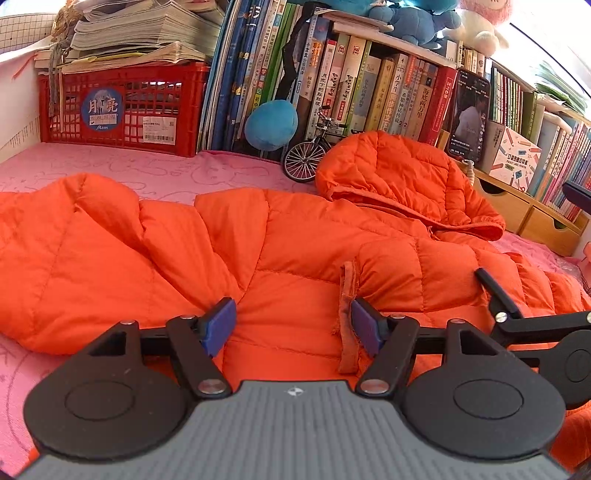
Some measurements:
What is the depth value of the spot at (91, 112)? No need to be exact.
Approximately 34 cm

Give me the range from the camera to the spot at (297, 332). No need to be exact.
Approximately 15 cm

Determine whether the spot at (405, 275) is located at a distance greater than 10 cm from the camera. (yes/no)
Yes

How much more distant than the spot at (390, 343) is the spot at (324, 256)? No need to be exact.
Approximately 11 cm

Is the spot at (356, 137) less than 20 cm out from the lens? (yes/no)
No

